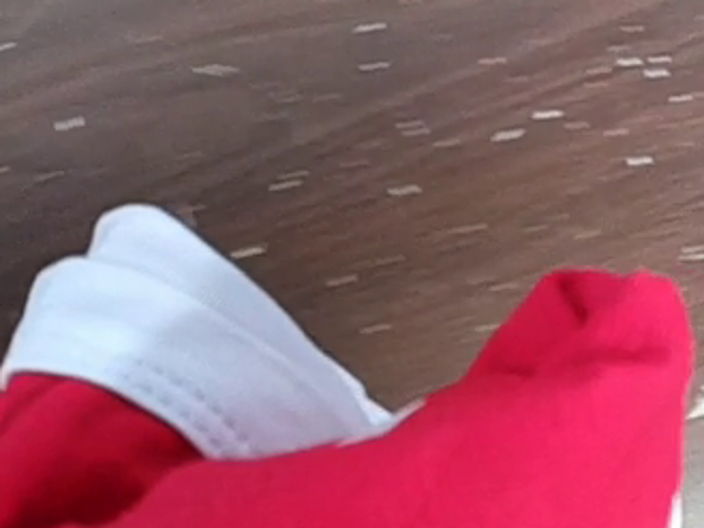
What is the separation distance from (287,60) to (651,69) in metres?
0.147

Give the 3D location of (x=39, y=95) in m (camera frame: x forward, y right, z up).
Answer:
(0.267, -0.125, 0.069)

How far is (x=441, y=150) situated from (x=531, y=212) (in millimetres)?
40

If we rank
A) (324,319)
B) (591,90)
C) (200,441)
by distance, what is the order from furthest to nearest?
(591,90) → (324,319) → (200,441)

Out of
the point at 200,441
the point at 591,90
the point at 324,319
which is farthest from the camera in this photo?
the point at 591,90

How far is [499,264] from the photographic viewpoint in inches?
9.84

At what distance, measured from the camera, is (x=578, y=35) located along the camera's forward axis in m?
0.276

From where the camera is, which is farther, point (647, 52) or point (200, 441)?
point (647, 52)

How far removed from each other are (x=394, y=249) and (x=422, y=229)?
0.040 ft

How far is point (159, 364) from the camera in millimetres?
78

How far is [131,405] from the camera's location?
2.97 inches

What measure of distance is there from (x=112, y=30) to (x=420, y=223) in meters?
0.148

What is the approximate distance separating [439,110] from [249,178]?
0.075m

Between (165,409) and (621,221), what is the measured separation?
218 millimetres

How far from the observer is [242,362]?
81mm

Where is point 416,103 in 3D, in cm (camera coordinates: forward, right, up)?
(26.6, 2.3, 6.0)

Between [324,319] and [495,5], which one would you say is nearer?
[324,319]

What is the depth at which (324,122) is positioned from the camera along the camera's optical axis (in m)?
0.263

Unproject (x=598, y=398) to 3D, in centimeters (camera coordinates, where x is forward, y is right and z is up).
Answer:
(6.6, 2.4, -1.3)

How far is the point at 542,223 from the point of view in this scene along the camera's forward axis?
254 millimetres

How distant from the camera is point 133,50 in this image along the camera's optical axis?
272 millimetres

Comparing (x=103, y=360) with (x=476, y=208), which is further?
(x=476, y=208)

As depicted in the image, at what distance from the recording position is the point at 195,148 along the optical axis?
0.854 feet
